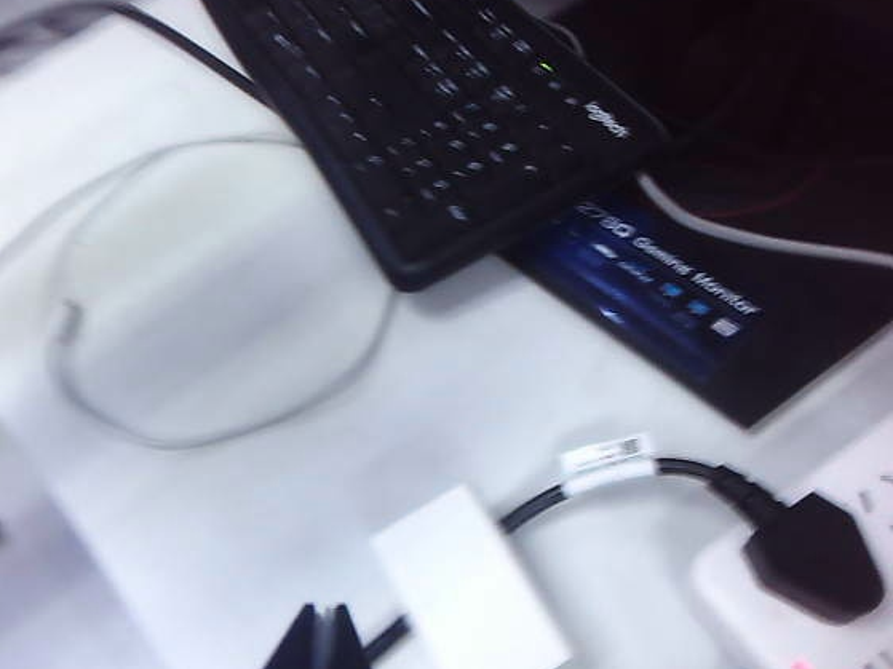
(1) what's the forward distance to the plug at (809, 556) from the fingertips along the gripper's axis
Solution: 10.0 cm
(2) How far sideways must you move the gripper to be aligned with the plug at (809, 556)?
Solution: right 13.9 cm
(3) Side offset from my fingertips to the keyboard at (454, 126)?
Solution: right 3.6 cm
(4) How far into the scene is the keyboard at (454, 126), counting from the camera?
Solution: 38.1 cm
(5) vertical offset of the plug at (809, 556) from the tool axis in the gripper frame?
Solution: down 10.0 cm
